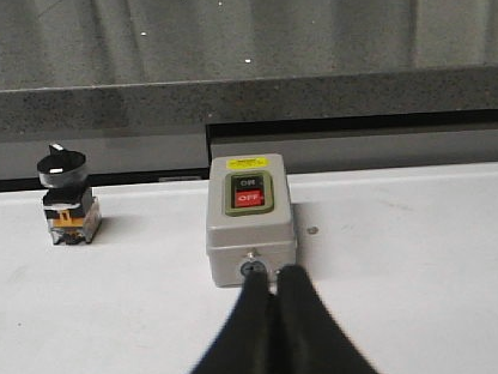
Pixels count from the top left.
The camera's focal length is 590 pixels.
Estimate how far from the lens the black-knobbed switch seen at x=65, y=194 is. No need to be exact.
43 centimeters.
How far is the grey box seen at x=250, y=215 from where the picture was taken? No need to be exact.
39 centimeters.
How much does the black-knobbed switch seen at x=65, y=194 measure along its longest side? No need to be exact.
8 centimeters.
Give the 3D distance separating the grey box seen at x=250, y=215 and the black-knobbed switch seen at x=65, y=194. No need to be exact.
14 centimeters.
